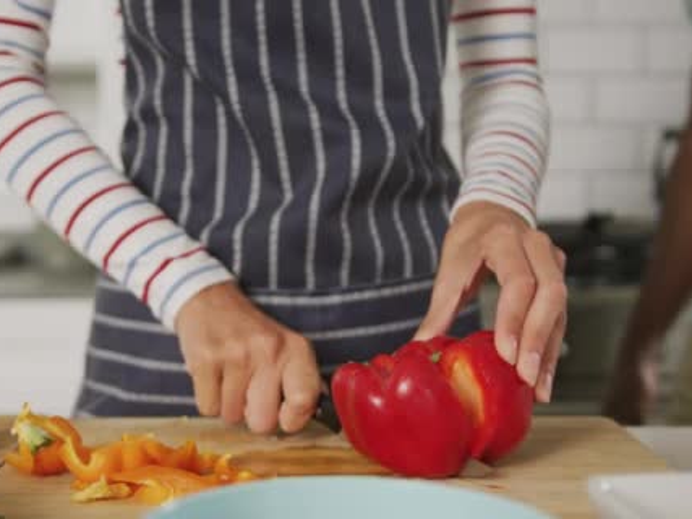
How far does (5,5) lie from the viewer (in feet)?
2.72

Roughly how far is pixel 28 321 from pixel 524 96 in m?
1.15

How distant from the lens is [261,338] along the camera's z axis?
29.9 inches

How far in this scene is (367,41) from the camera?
3.09 feet

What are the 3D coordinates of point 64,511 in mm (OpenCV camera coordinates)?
(-165, 147, 637)

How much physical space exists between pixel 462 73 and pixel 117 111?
3.85 ft

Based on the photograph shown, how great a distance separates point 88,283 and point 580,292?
828mm

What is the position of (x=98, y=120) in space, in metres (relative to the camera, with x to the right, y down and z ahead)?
(-0.54, -0.30, 2.40)

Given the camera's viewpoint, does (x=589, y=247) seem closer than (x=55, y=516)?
No

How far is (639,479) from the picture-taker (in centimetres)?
51

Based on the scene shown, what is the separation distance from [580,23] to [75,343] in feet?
3.90

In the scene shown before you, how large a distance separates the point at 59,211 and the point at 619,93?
170cm

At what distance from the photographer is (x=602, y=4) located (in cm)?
225

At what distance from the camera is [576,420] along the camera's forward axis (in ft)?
2.87

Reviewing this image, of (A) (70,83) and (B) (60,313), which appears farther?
(A) (70,83)

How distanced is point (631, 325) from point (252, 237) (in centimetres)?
67

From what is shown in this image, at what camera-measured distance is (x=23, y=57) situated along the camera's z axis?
85cm

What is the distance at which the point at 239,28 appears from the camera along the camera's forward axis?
0.91m

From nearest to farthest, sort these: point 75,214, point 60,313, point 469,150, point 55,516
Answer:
point 55,516 → point 75,214 → point 469,150 → point 60,313

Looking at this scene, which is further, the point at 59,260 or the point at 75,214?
the point at 59,260

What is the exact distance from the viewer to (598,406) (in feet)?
5.77

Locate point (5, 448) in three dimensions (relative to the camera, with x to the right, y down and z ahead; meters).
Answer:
(-0.24, 0.13, 0.77)

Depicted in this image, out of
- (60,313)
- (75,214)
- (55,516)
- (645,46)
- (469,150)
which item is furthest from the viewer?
(645,46)
